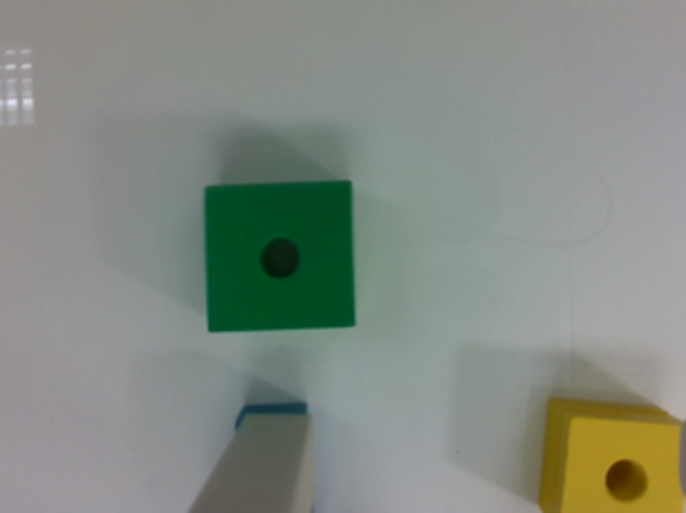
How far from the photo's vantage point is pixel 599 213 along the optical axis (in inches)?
12.11

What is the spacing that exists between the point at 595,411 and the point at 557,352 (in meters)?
0.030

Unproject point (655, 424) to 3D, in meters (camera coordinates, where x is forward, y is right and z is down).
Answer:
(0.283, 0.128, 0.069)

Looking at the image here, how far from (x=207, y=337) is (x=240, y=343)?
0.015 metres

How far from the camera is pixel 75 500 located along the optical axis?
0.313 meters

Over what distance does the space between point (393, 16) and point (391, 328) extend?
138 mm

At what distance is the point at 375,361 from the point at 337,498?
64 mm

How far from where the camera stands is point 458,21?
304 millimetres

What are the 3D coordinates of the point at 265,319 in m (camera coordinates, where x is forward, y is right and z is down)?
(0.281, -0.032, 0.026)

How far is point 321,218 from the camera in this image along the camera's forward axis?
0.917ft

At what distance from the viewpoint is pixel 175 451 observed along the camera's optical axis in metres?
0.312

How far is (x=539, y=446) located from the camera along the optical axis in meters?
0.312

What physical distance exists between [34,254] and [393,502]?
196 millimetres

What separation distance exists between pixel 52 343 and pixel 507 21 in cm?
24.8

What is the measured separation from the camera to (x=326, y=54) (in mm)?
305

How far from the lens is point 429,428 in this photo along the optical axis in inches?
12.28

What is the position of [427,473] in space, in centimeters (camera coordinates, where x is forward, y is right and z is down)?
(31.3, 3.8, 9.8)

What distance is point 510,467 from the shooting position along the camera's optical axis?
0.313 meters
